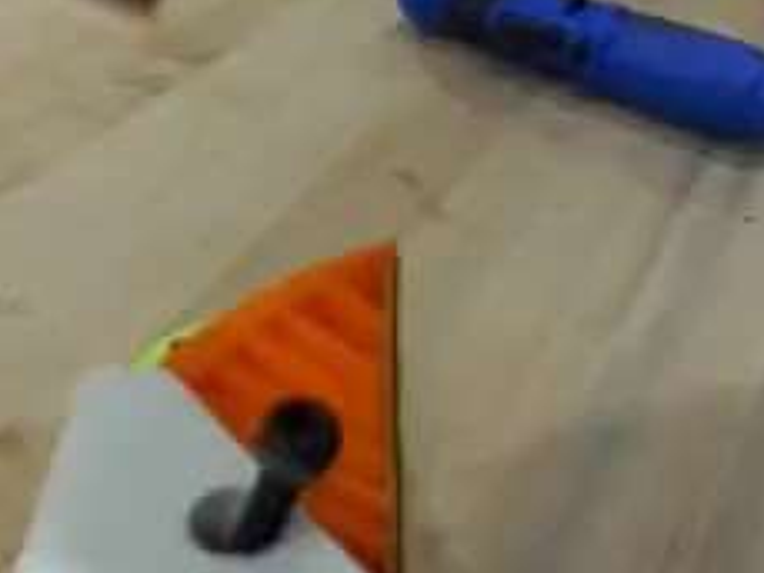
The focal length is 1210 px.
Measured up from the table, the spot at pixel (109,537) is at 8 in.
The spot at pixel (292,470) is 8 in above the table.
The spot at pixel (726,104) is 1 in above the table.
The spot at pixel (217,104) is 0 in above the table.
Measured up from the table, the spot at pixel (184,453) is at 8 in.
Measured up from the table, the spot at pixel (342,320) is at 8 in.
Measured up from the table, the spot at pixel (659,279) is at 0 in.
